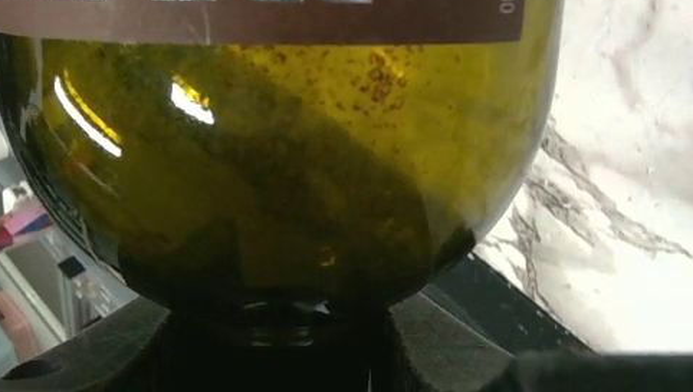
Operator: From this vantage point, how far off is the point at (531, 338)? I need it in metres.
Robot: 0.353 metres from the camera.
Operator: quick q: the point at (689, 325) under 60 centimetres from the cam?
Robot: yep
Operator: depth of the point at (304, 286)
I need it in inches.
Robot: It's 3.3 inches away.
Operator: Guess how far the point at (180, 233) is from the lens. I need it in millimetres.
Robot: 78 millimetres, roughly.
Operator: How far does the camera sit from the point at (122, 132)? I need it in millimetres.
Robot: It's roughly 72 millimetres from the lens.
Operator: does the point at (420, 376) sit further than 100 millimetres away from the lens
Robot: nope
